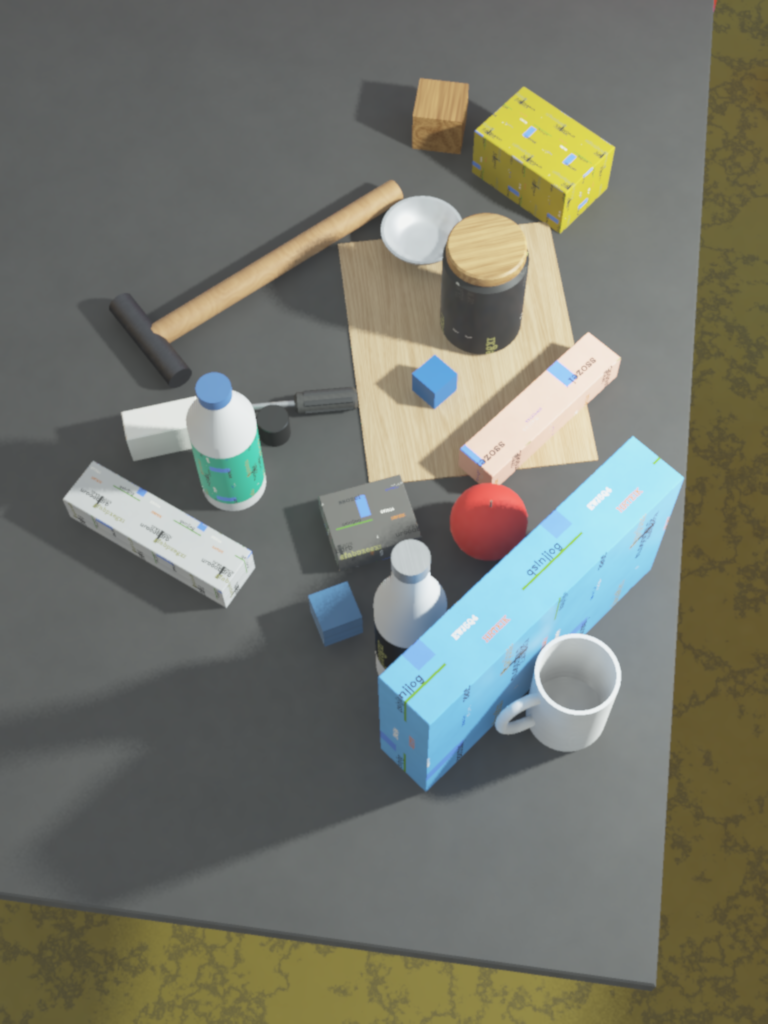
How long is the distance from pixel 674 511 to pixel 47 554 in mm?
589

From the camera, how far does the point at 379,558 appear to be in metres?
1.405

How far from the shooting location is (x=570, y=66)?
5.472 ft

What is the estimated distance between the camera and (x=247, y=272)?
1523 mm

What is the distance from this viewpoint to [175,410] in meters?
1.433

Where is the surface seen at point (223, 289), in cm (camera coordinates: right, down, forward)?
(-16.0, -22.2, 151.4)

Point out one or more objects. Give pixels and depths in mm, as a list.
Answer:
- cube [336, 613]: 1348 mm

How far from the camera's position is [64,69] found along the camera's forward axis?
5.491 feet

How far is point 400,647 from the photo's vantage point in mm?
1251

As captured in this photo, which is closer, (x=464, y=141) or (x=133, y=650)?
(x=133, y=650)

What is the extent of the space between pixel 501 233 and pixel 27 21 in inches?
25.90

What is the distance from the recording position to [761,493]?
8.001ft

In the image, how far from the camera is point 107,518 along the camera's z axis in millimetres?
1390

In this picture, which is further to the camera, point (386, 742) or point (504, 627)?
point (386, 742)

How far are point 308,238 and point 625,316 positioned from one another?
329 mm

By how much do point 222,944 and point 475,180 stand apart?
114.5cm

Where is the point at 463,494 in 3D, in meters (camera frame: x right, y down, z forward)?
(0.072, -0.016, 1.383)

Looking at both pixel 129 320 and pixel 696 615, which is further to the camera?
pixel 696 615
